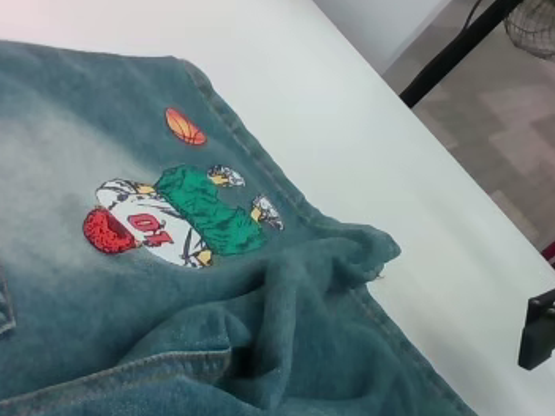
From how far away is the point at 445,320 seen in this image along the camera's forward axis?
1.969 feet

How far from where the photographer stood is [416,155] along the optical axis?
31.07 inches

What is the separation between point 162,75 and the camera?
0.555 metres

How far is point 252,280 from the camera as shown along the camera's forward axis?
0.433 metres

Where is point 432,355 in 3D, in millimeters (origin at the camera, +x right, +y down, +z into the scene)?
(90, 86, 554)

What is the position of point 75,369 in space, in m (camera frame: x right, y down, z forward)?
(-0.069, 0.055, 0.331)

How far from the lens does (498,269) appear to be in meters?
0.732

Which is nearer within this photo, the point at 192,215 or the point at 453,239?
the point at 192,215

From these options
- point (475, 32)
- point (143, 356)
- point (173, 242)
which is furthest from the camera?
point (475, 32)

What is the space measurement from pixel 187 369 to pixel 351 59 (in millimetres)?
550

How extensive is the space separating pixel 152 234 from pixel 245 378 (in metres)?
0.079

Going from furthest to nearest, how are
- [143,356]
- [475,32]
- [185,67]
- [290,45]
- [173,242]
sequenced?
[475,32] > [290,45] > [185,67] > [173,242] > [143,356]

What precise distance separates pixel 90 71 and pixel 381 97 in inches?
15.55

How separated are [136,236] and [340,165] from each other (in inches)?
10.80

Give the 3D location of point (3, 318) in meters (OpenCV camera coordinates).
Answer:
(-0.090, 0.037, 0.322)

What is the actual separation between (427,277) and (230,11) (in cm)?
25.3

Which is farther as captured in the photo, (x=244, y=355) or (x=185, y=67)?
(x=185, y=67)

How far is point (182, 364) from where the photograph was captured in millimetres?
349

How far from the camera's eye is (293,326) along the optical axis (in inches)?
16.13

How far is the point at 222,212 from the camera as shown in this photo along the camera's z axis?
1.588ft

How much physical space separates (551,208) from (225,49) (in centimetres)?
237.5

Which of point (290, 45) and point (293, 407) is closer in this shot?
point (293, 407)

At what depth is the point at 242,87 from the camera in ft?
2.115
